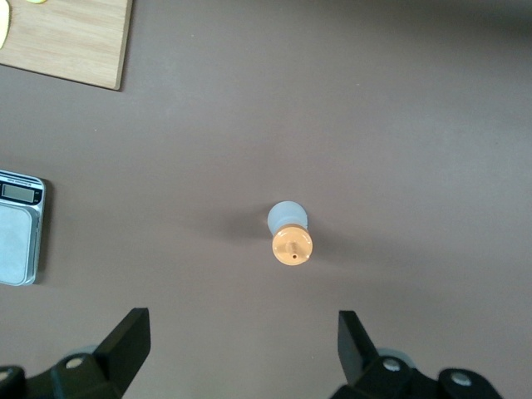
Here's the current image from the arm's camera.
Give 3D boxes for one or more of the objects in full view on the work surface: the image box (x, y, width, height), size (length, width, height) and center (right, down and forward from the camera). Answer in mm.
- bottle with orange cap: [268, 201, 45, 65]; [61, 60, 174]; [33, 43, 496] mm

